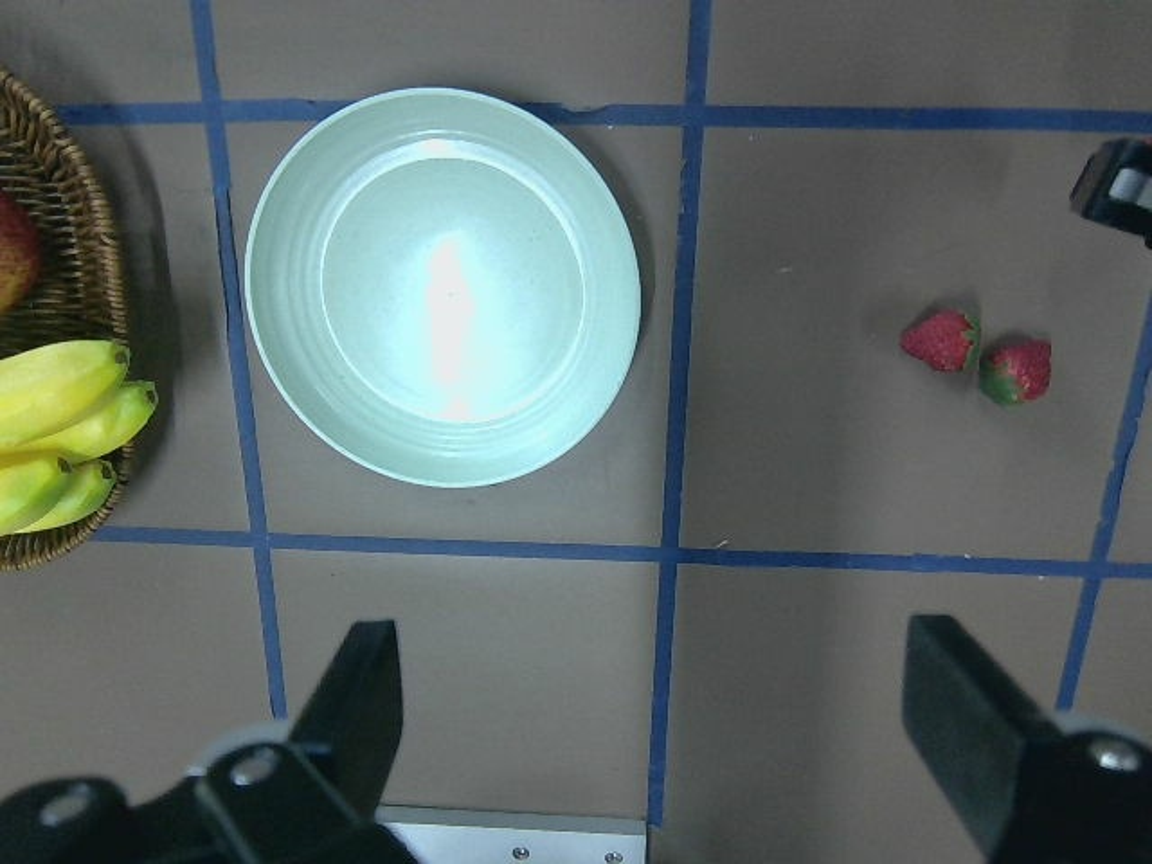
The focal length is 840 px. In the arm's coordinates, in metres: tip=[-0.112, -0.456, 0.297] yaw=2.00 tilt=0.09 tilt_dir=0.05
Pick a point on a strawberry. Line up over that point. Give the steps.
Strawberry: at (945, 341)
Spot straight below the gripper: (644, 339)
Error right in the image ≈ 0.146 m
Error up in the image ≈ 0.004 m
Image right, in the arm's axes = (cos(yaw), sin(yaw)) = (cos(2.00), sin(2.00)) = (-0.416, 0.909)
Image up, in the arm's axes = (-sin(yaw), cos(yaw)) = (-0.909, -0.416)
Move = error right * image right + error up * image up = 0.146 * (-0.416, 0.909) + 0.004 * (-0.909, -0.416) = (-0.064, 0.131) m
Goal = tip + move = (-0.112, -0.456) + (-0.064, 0.131) = (-0.176, -0.325) m
Distance to move = sqrt((-0.064)^2 + 0.131^2) = 0.146 m
Lined up before moving (within 0.02 m)? 0.146 >= 0.02, so no
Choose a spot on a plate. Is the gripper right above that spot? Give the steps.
Plate: at (441, 278)
Spot straight below the gripper: (644, 339)
Error right in the image ≈ -0.103 m
Error up in the image ≈ 0.034 m
Image right, in the arm's axes = (cos(yaw), sin(yaw)) = (cos(2.00), sin(2.00)) = (-0.416, 0.909)
Image up, in the arm's axes = (-sin(yaw), cos(yaw)) = (-0.909, -0.416)
Move = error right * image right + error up * image up = -0.103 * (-0.416, 0.909) + 0.034 * (-0.909, -0.416) = (0.012, -0.108) m
Goal = tip + move = (-0.112, -0.456) + (0.012, -0.108) = (-0.100, -0.564) m
Distance to move = sqrt(0.012^2 + (-0.108)^2) = 0.109 m
Lined up (within 0.02 m)? 0.109 >= 0.02, so no
